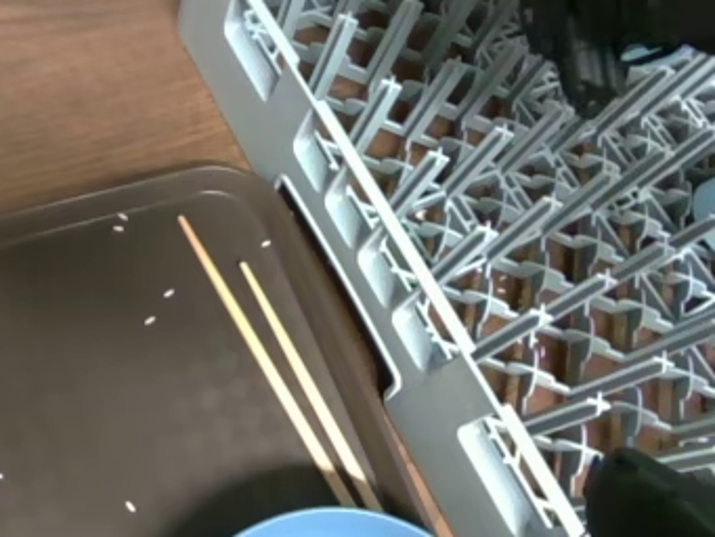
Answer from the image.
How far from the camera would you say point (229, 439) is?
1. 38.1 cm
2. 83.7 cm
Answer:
1
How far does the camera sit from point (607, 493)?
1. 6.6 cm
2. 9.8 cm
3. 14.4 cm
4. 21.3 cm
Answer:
2
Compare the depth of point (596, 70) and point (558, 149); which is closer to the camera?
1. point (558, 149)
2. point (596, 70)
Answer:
2
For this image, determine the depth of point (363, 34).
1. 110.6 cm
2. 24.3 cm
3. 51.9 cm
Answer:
3
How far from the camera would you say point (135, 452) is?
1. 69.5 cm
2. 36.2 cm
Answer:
2
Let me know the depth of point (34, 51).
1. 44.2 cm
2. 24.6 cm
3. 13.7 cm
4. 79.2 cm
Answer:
1
